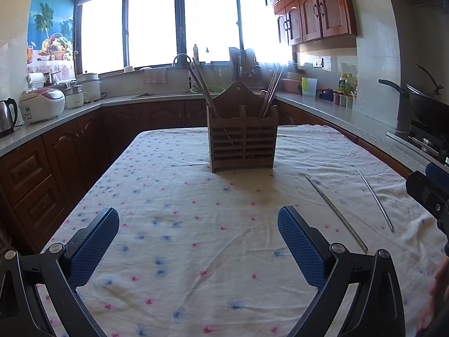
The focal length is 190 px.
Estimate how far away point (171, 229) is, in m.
0.25
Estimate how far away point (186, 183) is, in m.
0.37
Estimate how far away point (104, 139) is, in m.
1.54
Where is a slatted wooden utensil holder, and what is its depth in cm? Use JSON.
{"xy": [241, 141], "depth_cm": 38.5}
